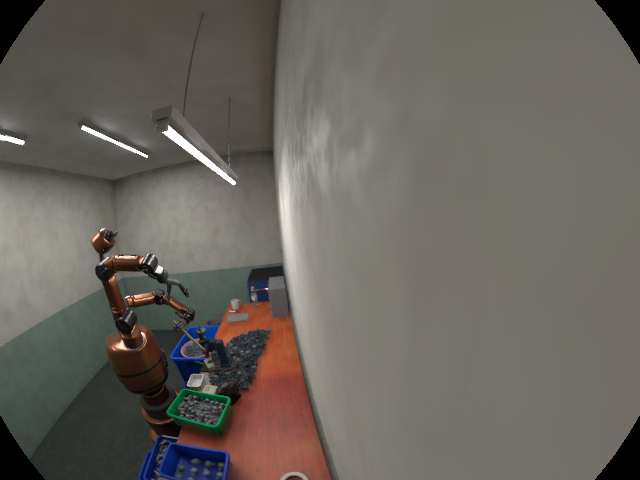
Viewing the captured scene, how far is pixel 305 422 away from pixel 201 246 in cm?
287.9

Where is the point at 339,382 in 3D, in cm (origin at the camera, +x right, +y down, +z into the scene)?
(2.5, 18.0, 23.7)

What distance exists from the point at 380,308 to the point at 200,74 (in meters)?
1.600

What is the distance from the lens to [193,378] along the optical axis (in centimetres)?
106.5

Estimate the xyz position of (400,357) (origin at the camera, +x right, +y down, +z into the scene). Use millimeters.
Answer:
(40, 58, 93)

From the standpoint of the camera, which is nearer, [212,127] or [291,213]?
[291,213]

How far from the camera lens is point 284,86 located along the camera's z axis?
543 mm

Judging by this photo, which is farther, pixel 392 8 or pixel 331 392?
pixel 331 392

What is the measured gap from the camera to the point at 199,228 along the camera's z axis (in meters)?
2.948

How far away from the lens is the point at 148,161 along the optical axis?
2275 millimetres

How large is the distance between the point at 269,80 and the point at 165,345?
3.607 meters

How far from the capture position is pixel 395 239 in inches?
3.68

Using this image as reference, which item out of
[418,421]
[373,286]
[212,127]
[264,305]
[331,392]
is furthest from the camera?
[264,305]

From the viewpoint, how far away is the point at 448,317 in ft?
0.201

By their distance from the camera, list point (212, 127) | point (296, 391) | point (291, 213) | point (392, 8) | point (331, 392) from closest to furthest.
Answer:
point (392, 8) → point (331, 392) → point (291, 213) → point (296, 391) → point (212, 127)

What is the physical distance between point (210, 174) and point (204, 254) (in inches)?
47.38

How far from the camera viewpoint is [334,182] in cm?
17.6

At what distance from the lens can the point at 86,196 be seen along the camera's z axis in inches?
72.09

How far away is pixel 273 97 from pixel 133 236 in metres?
3.134

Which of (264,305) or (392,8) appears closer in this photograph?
(392,8)

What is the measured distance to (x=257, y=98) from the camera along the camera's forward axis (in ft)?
4.833

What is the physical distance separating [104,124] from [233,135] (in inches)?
57.30

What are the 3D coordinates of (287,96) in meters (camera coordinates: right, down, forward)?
(-0.083, -0.368, 0.477)
